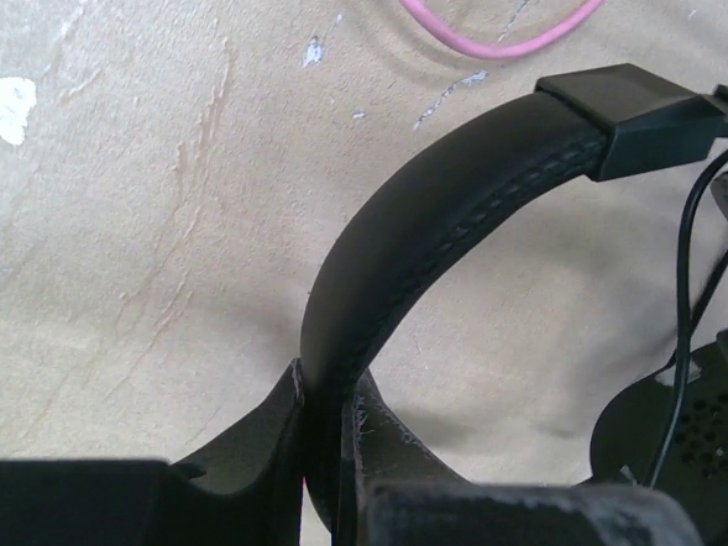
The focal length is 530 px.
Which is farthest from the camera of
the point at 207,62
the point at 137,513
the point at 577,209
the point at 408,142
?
the point at 577,209

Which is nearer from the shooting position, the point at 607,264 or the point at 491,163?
the point at 491,163

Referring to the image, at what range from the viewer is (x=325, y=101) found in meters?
0.165

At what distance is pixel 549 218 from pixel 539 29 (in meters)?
0.066

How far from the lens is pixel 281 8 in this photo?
15.3 centimetres

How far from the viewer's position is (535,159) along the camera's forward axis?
0.092 meters

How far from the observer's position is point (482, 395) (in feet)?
0.712

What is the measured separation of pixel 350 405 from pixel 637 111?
0.251ft

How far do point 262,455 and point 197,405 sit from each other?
0.111 m

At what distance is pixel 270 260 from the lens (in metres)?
0.175

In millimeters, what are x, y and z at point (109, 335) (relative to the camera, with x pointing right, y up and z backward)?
(-81, -20, -168)

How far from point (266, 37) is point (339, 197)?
5.2 centimetres

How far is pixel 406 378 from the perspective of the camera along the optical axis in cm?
20.4

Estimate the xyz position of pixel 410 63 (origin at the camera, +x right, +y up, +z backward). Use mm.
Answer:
(15, 66, -168)

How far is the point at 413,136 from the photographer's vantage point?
17.6 cm

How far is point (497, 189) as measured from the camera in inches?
3.66

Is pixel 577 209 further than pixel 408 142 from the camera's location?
Yes

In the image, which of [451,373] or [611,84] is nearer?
[611,84]

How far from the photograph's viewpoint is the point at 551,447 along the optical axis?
0.781 ft

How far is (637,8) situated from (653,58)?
19mm

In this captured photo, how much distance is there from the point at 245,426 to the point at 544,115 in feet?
0.261

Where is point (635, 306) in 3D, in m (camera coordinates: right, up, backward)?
(0.116, -0.015, -0.226)

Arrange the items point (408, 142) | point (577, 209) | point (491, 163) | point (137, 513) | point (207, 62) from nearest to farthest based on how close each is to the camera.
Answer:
point (137, 513) → point (491, 163) → point (207, 62) → point (408, 142) → point (577, 209)
